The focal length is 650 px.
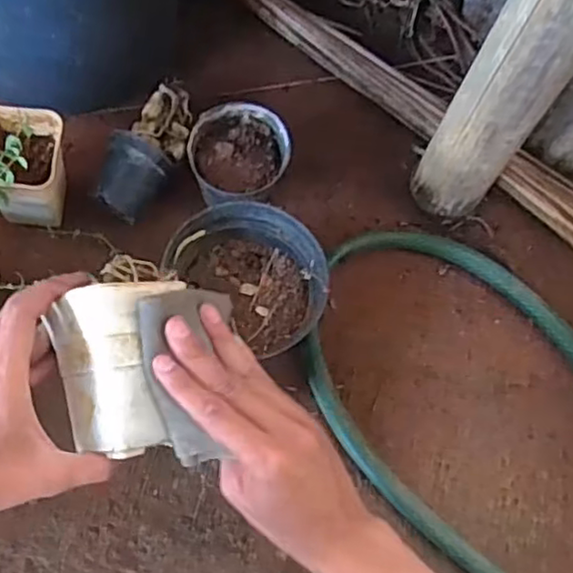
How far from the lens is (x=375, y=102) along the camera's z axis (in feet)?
2.585

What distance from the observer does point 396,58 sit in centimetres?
83.0

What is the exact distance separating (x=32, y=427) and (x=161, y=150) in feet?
1.257

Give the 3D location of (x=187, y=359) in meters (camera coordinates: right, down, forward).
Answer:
(-0.063, 0.046, 0.395)

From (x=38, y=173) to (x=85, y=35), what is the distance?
0.139 m

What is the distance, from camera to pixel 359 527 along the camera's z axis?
397mm

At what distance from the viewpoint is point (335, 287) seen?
0.707m

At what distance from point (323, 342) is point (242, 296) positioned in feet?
0.399

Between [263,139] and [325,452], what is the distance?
1.268 ft

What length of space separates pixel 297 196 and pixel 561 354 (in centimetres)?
32.0

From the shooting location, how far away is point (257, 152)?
0.682 metres

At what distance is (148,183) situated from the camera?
0.665m

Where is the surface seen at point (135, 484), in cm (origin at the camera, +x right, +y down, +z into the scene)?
(-14.8, 19.2, 59.2)

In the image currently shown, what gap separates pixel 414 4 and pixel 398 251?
0.314 metres

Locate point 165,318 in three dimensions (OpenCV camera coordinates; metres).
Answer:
(-0.077, 0.021, 0.396)

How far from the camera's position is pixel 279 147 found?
0.685 m

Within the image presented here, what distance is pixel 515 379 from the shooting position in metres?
0.700

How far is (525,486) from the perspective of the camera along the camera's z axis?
2.156 ft
